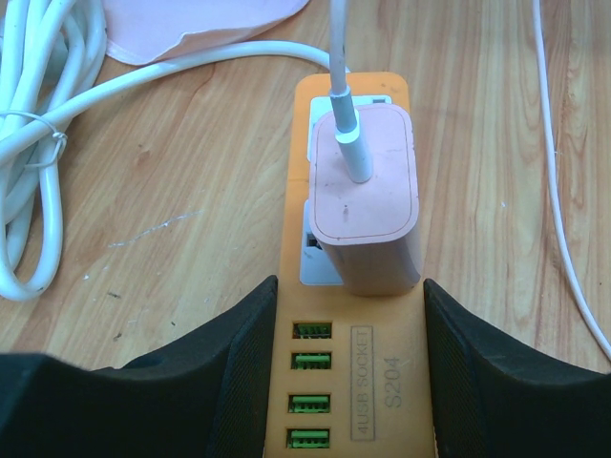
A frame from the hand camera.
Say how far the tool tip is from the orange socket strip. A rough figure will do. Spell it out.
five centimetres

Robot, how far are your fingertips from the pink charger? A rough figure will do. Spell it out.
six centimetres

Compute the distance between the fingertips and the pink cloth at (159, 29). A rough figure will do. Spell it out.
twenty centimetres

